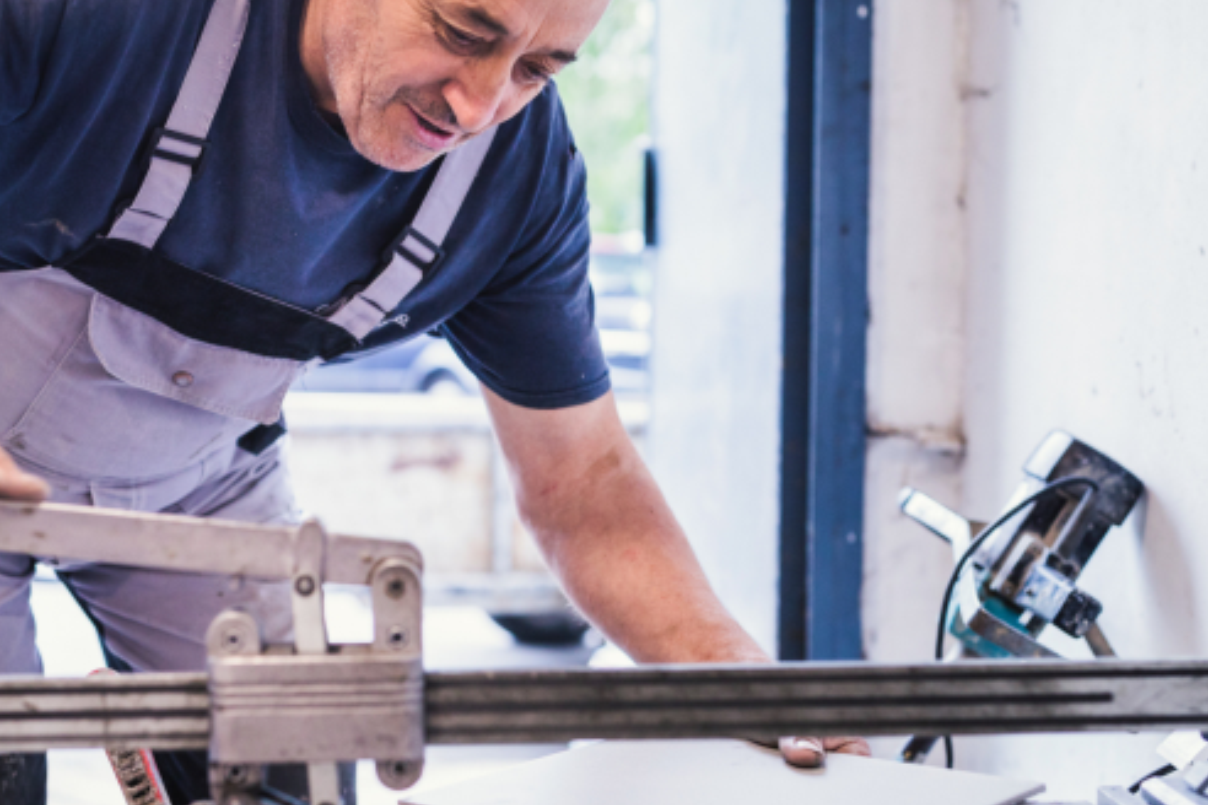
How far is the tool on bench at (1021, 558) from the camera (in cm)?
144.2
